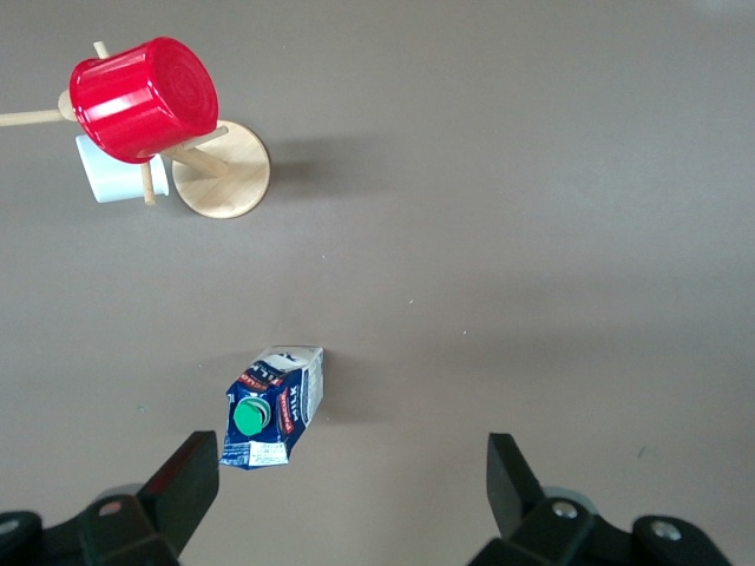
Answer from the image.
Q1. Left of the end effector or right of it, where's the red ribbed cup?
A1. left

Q2. How far the fingers are from the green round cap? Answer in inches. Round it.
A2. 12

Q3. Forward gap along the gripper's axis between gripper tips and the red ribbed cup? Answer in inches. Round it.
A3. 6

Q4. Vertically, in the gripper's view, how far is the red ribbed cup from the jaws' center line? Answer in inches. Round it. Count down as positive.
A4. -7

